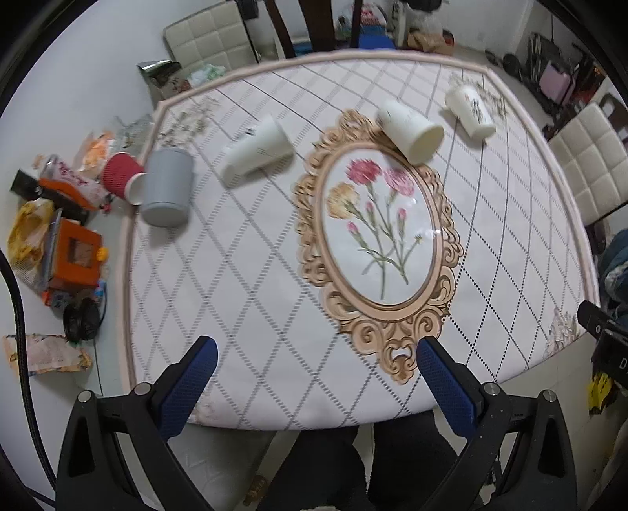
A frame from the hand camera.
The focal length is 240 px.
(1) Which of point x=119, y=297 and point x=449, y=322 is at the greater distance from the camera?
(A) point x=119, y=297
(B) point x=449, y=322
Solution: A
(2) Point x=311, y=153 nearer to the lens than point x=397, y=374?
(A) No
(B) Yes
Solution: A
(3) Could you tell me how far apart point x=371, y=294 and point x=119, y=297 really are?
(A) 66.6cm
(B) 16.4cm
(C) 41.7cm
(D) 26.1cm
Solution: C
